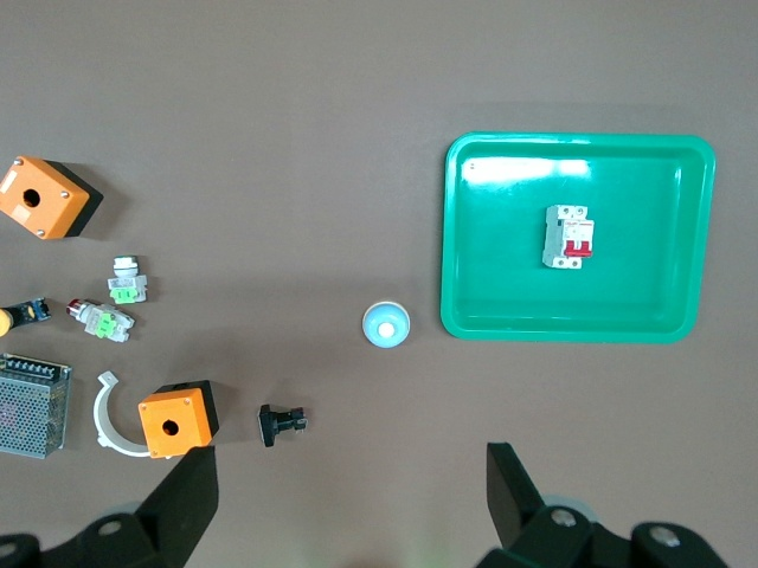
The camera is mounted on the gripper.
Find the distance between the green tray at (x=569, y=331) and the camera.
0.601 metres
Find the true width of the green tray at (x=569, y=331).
0.334 metres
